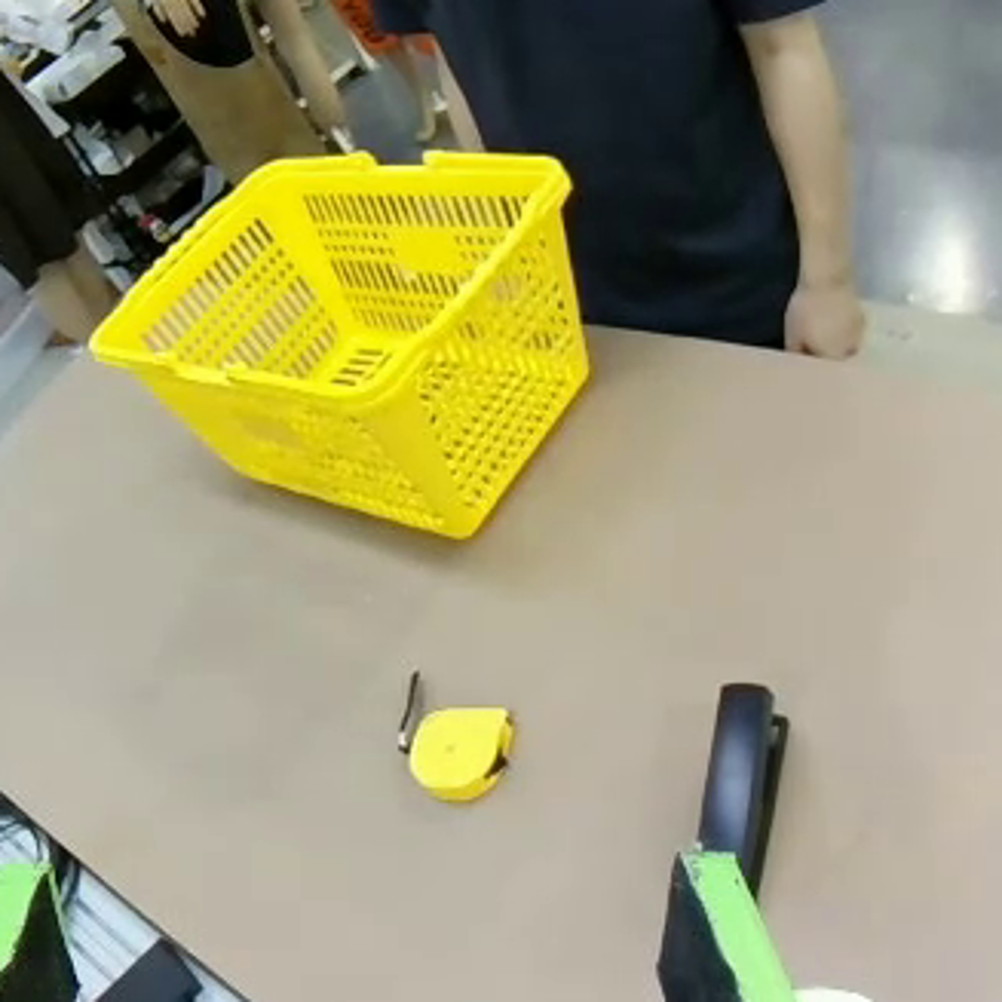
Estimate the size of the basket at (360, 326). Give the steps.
Actual size ≈ 32.8 cm
Edge pixels: (252, 477), (493, 156)
Apparent size = √((493 - 252)² + (477 - 156)²) = 401 px
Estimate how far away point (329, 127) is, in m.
2.568
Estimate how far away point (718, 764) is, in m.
0.552
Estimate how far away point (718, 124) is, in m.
0.939
